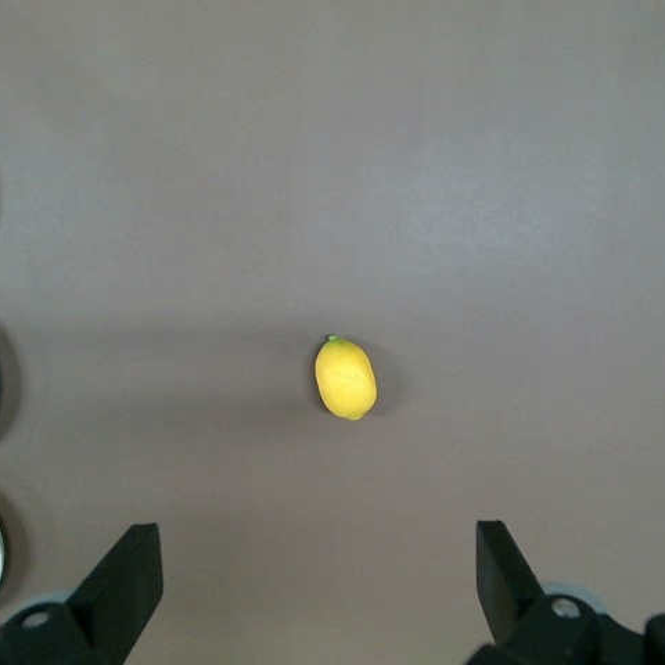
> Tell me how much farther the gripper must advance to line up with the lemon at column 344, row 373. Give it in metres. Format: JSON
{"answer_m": 0.386}
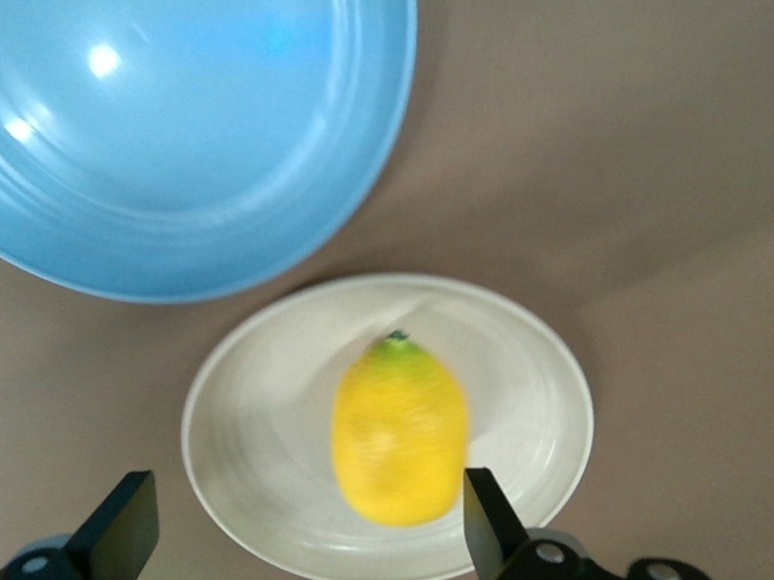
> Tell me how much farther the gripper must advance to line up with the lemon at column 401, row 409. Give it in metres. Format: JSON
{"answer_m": 0.051}
